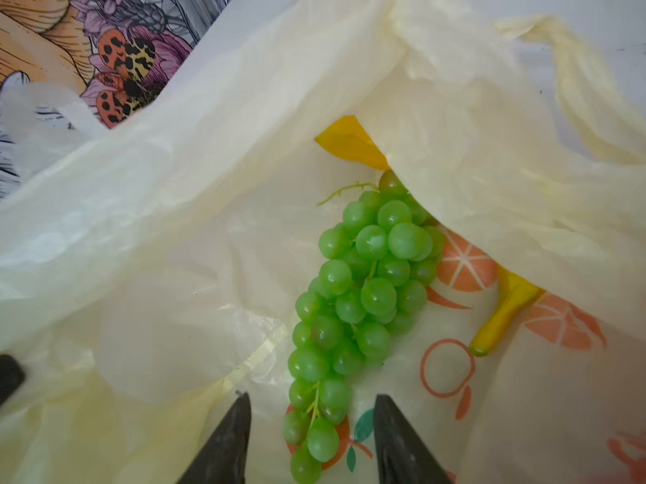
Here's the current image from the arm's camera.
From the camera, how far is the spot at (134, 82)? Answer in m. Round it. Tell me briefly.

The spot at (134, 82) is at a depth of 0.46 meters.

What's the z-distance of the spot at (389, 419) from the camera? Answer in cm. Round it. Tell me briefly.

Measured from the camera, the spot at (389, 419) is 8 centimeters away.

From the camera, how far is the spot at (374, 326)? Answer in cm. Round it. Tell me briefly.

The range from the camera to the spot at (374, 326) is 15 centimeters.

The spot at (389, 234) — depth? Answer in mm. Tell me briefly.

Relative to the camera, the spot at (389, 234) sits at a depth of 155 millimeters.

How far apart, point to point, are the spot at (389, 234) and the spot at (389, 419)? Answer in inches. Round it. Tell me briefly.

The straight-line distance between the spot at (389, 234) and the spot at (389, 419) is 4 inches.

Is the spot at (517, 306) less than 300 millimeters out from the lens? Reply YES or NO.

YES

